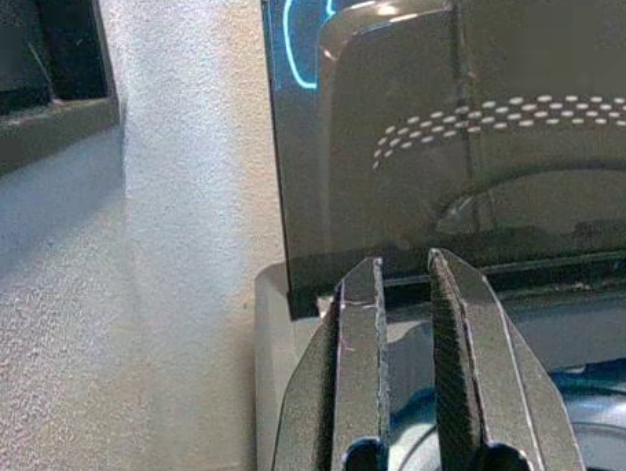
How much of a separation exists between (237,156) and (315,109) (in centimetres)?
18.3

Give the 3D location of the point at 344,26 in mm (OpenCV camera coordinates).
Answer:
(25, -166, 434)

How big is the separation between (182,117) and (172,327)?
247 millimetres

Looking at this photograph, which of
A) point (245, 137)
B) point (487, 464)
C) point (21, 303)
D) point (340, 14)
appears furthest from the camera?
point (245, 137)

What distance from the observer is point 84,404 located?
1.424 ft

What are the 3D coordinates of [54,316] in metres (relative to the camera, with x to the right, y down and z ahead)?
(-0.179, 0.055, 0.397)

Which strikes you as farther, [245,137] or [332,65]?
[245,137]

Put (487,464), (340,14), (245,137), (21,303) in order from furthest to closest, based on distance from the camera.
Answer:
1. (245,137)
2. (340,14)
3. (21,303)
4. (487,464)

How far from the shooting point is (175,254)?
2.112 feet

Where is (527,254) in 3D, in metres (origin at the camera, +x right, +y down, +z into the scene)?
(0.201, 0.017, 0.519)

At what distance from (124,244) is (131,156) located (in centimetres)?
9.4

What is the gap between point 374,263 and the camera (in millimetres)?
108

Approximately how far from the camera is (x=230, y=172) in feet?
2.029

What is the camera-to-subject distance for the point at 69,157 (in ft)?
1.510

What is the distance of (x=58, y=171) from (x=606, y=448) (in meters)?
0.574

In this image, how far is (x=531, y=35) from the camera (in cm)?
44.6

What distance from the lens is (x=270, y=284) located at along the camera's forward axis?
510 mm

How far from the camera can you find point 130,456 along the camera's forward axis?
21.19 inches

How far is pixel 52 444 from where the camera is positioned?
36.9cm

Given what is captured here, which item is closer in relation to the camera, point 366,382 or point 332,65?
point 366,382

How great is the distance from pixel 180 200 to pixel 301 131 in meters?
0.222

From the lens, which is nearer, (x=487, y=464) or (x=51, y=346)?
(x=487, y=464)

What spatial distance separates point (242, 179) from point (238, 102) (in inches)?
3.34
